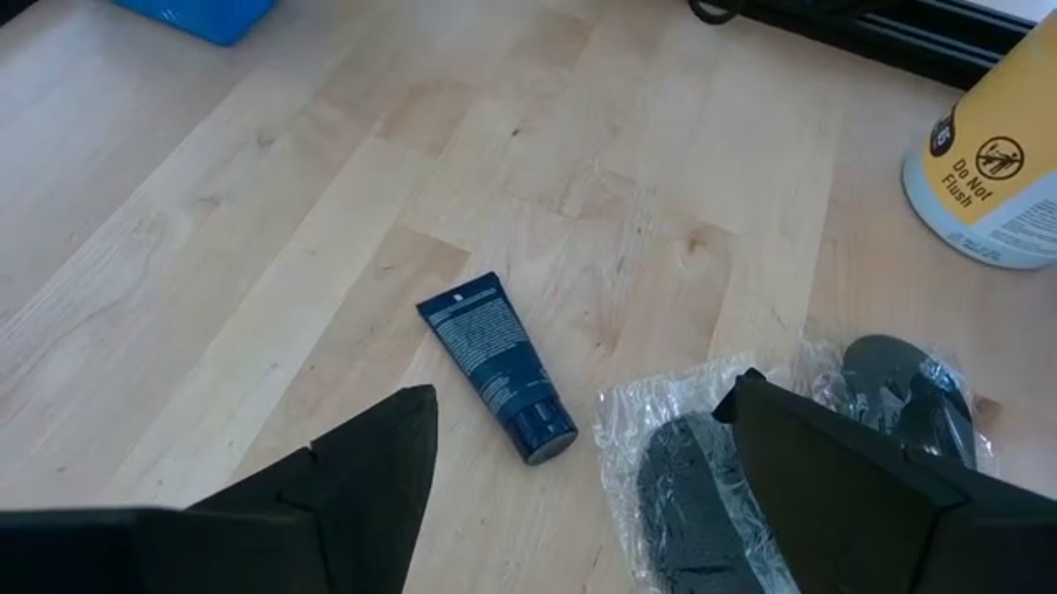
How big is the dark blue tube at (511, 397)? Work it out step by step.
Physical size ≈ 9.9 cm
Edges: (455, 287), (544, 460)
Size in pixels = √((544 - 455)² + (460 - 287)²) = 195 px
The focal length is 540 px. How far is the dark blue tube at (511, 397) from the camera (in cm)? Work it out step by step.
Distance = focal length × physical size / size in pixels = 540 × 9.9 / 195 = 27.4 cm
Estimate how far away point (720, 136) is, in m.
0.352
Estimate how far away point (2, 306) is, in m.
0.263
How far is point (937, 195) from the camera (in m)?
0.319
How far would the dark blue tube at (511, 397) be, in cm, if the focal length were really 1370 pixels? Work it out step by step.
Distance = focal length × physical size / size in pixels = 1370 × 9.9 / 195 = 69.6 cm
